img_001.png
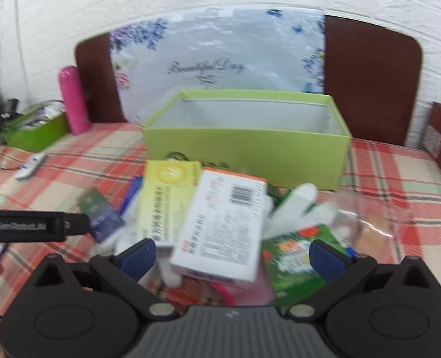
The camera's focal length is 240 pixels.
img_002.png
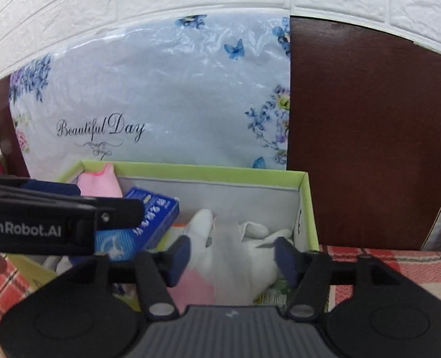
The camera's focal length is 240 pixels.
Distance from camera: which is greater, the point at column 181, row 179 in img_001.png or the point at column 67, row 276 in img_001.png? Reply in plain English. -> The point at column 181, row 179 in img_001.png is more distant.
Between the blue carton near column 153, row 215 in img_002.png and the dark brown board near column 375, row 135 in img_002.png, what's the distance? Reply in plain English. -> 22.9 cm or so.
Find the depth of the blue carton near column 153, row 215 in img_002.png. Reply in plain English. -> The blue carton near column 153, row 215 in img_002.png sits about 22.3 cm away.
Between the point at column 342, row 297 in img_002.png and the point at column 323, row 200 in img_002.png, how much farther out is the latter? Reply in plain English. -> I'd say 5.2 cm.
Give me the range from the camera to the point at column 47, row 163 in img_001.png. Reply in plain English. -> About 45.3 cm.
